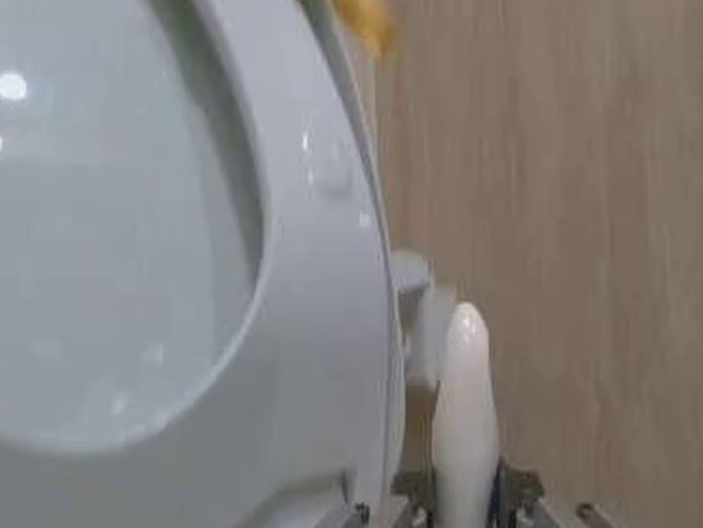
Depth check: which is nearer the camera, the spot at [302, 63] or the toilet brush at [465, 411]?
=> The toilet brush at [465, 411]
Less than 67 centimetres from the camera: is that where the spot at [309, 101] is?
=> Yes
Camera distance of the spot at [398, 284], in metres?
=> 0.749 metres
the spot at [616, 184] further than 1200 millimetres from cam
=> No
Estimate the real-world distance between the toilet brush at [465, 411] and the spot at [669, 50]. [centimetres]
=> 50.1 centimetres
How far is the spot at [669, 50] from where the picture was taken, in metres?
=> 0.566 metres
